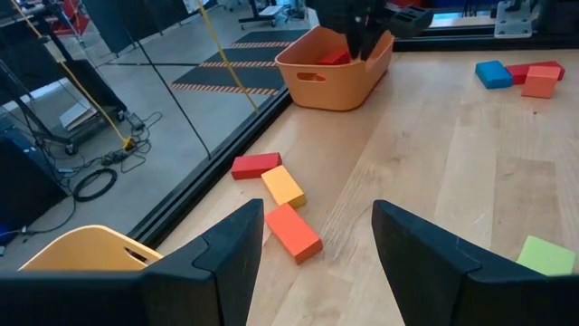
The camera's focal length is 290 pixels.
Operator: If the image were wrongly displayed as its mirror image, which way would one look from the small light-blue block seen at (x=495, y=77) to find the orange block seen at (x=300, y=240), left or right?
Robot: right
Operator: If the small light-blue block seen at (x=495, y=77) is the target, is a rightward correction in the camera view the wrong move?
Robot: no
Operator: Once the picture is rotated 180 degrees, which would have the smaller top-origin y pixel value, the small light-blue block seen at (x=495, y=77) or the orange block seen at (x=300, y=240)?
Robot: the orange block
